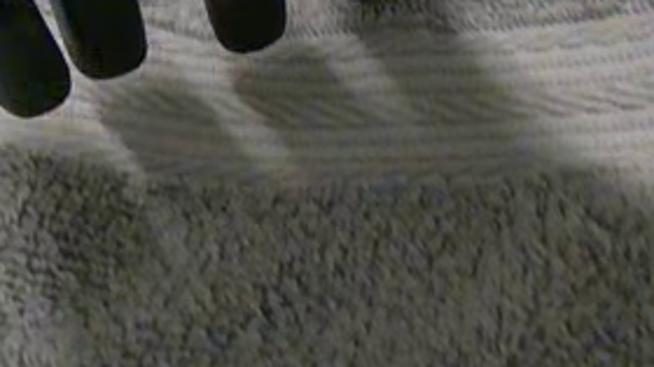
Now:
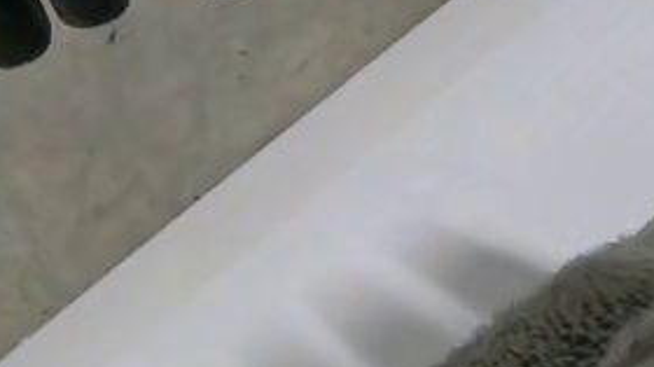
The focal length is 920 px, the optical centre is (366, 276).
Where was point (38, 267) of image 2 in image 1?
out of view
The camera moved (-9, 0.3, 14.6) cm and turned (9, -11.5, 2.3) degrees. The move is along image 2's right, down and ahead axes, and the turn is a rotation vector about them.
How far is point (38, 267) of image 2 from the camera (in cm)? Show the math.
In image 1: out of view, so can't triangulate
Depth by eye: about 51.2 cm
